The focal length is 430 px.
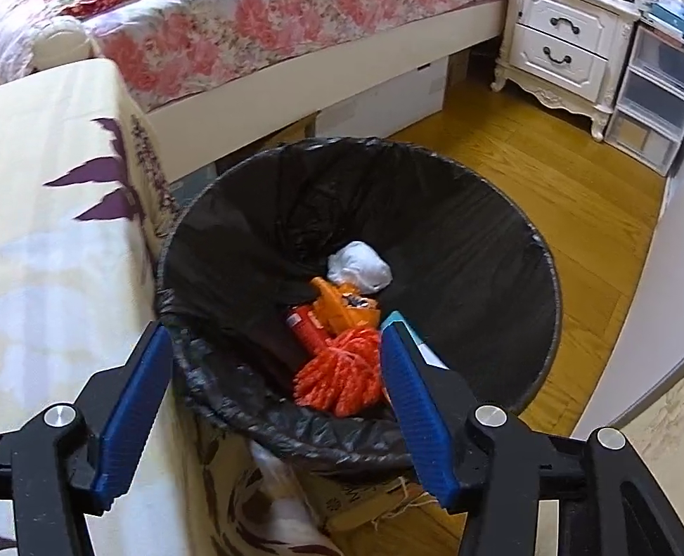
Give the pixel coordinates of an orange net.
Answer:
(343,372)

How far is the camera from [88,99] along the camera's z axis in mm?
286

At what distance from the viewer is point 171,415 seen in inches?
6.49

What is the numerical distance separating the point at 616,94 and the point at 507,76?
1.593 feet

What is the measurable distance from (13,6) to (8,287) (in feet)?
3.199

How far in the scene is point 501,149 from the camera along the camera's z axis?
1393 millimetres

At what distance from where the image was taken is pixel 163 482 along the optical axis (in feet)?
0.432

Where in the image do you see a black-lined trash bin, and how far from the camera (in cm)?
(474, 254), 34.1 cm

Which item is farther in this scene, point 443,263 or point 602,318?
point 602,318

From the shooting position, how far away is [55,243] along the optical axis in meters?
0.186

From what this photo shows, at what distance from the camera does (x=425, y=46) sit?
119.9 centimetres

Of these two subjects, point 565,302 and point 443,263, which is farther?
point 565,302

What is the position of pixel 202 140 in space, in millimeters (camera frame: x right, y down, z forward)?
(-282, -279, 822)

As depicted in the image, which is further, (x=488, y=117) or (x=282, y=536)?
(x=488, y=117)

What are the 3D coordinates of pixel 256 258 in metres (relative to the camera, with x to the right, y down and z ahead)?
(-0.070, -0.016, 0.353)

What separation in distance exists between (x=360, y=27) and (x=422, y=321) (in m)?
0.877

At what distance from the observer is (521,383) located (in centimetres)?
23.6

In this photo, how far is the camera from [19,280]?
0.168 m

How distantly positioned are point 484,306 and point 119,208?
0.259m

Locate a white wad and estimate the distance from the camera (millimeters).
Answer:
[356,264], 383 millimeters
